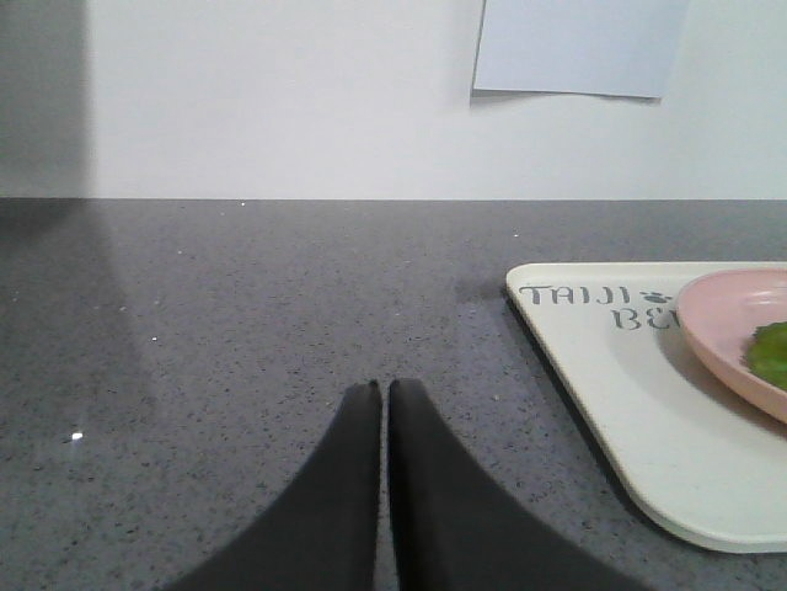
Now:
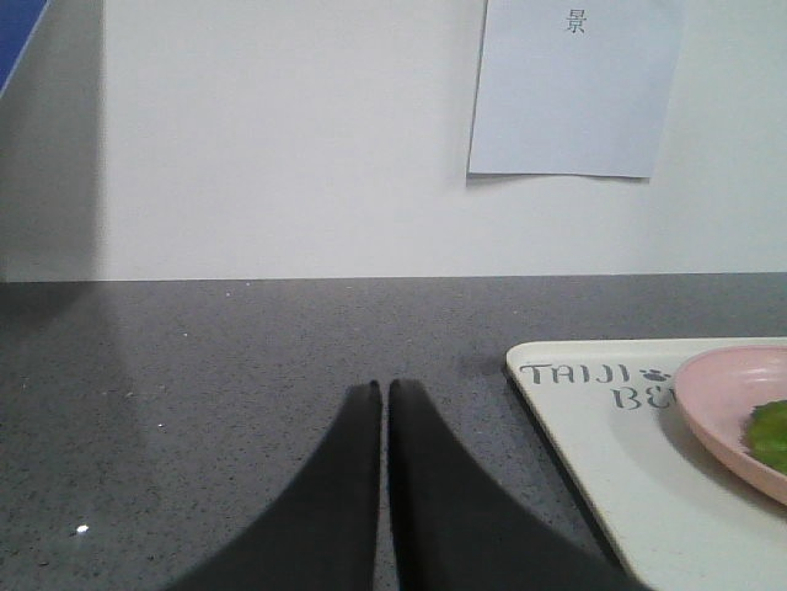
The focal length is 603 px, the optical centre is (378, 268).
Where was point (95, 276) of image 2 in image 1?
[86, 193]
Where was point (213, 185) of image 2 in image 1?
[205, 98]
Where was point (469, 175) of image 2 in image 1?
[474, 92]
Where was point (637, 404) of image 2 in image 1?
[637, 325]
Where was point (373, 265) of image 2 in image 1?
[371, 186]
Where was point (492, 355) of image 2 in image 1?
[492, 276]
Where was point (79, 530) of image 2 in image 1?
[73, 437]
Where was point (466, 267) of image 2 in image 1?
[467, 190]
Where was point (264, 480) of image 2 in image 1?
[260, 392]
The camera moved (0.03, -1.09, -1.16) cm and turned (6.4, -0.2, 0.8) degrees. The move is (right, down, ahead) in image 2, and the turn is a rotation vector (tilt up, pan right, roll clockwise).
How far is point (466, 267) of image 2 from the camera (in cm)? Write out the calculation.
In image 1: (467, 190)
Lens distortion: small
Corrected for the turn = (467, 190) rotated by (-6.4, 0.2, -0.8) degrees = (468, 257)
Disparity in y = 257 - 267 = -10 px
Pixels from centre = 257 - 268 = -11 px
Depth = (focal length · move down - pixels from centre · move ahead) / disparity = (603 · (-1.09) - (-11) · (-1.16)) / (-10) = (-657.27 - 12.76) / (-10) = -670.03 / (-10) = 67.0 cm
